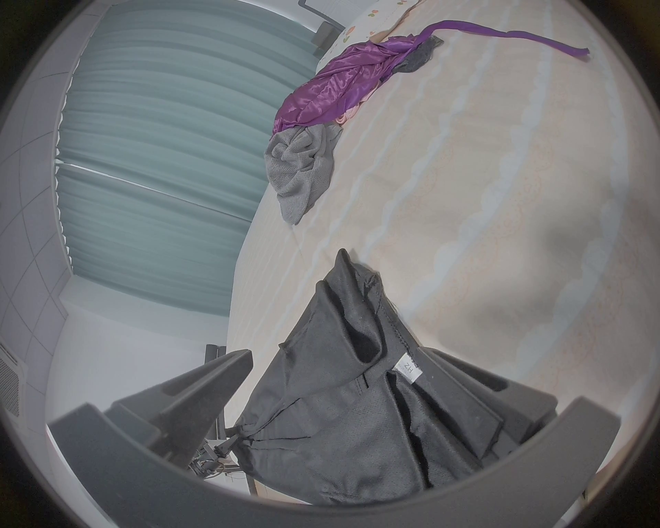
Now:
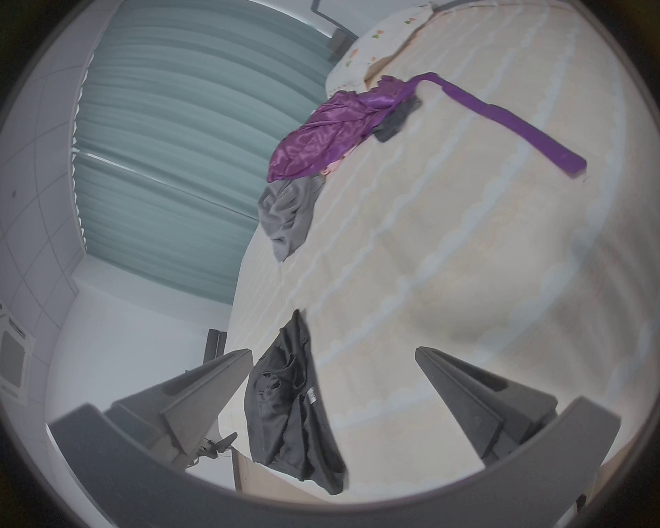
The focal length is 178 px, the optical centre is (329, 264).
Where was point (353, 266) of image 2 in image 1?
[429, 155]
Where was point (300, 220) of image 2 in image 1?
[321, 163]
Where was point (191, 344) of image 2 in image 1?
[190, 362]
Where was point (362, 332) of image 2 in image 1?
[489, 207]
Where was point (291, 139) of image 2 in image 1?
[302, 91]
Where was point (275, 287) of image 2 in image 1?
[289, 256]
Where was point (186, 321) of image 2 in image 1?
[182, 338]
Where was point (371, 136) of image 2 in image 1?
[394, 75]
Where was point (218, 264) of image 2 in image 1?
[212, 273]
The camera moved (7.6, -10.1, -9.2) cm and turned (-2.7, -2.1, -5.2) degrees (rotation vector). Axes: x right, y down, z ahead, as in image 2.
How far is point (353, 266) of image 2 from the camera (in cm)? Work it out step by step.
In image 1: (429, 155)
Lens distortion: too large to triangulate
Depth by eye ~ 21.9 cm
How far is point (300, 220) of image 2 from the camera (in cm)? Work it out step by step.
In image 1: (321, 163)
Lens distortion: too large to triangulate
Depth by eye ~ 37.2 cm
